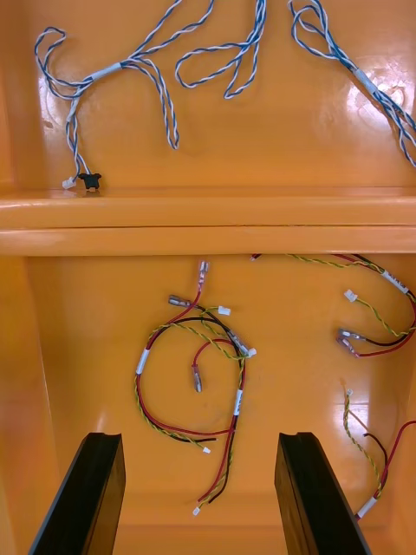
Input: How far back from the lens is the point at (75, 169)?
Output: The depth is 23.5 centimeters.
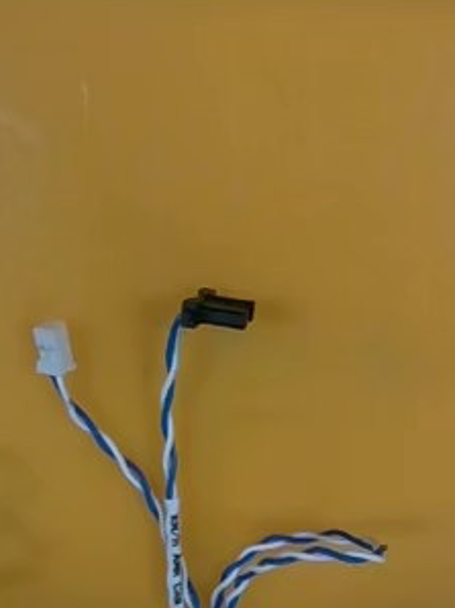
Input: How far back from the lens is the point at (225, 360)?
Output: The depth is 14.6 centimeters.
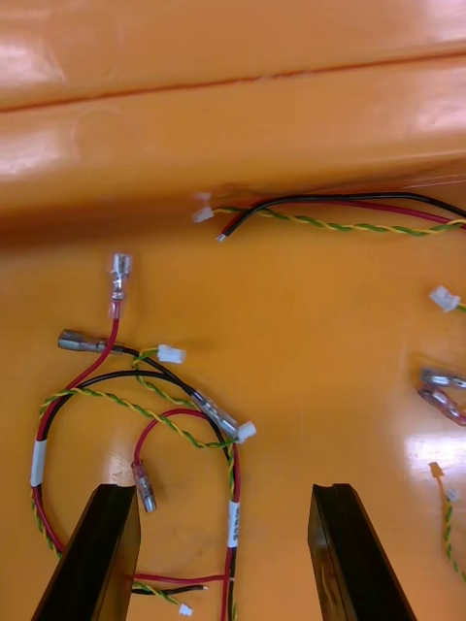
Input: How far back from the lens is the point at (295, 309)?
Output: The depth is 13.7 centimeters.
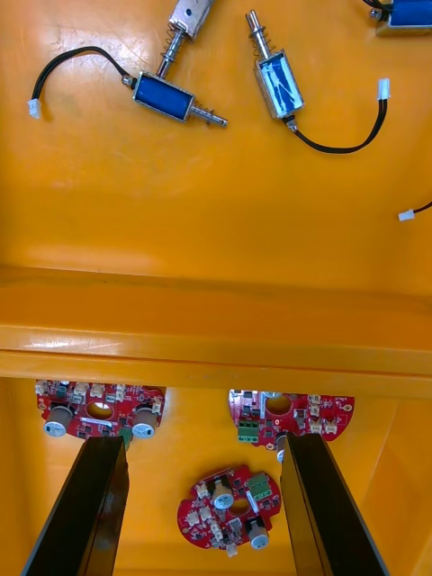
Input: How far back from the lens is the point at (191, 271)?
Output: The depth is 23.2 centimeters.
